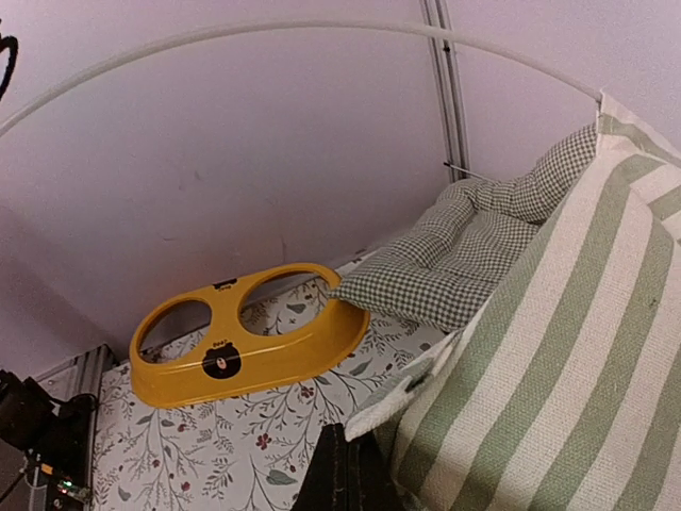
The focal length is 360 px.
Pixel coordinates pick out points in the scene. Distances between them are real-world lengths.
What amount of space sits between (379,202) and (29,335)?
0.702 meters

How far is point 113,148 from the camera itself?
43.1 cm

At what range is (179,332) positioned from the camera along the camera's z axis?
1.768ft

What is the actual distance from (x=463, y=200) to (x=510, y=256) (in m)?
0.173

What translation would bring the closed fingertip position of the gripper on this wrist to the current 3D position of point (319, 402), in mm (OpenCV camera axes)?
(-26, 112, 285)

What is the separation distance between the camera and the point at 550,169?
390 mm

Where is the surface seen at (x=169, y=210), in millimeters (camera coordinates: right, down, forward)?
(-262, -66, 507)

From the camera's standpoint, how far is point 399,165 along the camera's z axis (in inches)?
24.97

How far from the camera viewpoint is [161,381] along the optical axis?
0.411 m

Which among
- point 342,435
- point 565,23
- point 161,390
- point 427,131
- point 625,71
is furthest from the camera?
point 427,131

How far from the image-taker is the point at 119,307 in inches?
21.05

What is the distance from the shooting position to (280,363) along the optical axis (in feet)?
1.347

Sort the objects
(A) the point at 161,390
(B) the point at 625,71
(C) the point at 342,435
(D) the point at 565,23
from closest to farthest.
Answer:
(C) the point at 342,435 → (B) the point at 625,71 → (D) the point at 565,23 → (A) the point at 161,390

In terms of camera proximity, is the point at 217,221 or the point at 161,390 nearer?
the point at 161,390

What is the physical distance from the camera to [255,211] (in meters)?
0.567

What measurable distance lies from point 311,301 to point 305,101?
302 millimetres

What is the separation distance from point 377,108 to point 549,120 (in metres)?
0.279

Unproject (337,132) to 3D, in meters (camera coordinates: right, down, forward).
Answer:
(-0.007, -0.195, 0.562)

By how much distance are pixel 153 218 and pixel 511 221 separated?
51.9cm

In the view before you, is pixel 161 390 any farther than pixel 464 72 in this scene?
No

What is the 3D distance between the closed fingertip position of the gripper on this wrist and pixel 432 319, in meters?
0.303

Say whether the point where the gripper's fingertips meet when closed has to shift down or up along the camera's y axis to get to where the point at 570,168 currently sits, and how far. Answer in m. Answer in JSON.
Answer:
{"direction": "up", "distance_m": 0.152}

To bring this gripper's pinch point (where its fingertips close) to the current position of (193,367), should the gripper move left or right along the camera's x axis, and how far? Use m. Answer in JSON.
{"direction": "left", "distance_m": 0.186}

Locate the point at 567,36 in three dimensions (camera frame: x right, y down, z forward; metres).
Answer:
(0.263, -0.252, 0.314)

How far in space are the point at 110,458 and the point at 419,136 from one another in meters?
0.703

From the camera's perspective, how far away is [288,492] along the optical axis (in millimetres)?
295

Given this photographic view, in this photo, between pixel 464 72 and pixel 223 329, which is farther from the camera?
pixel 464 72
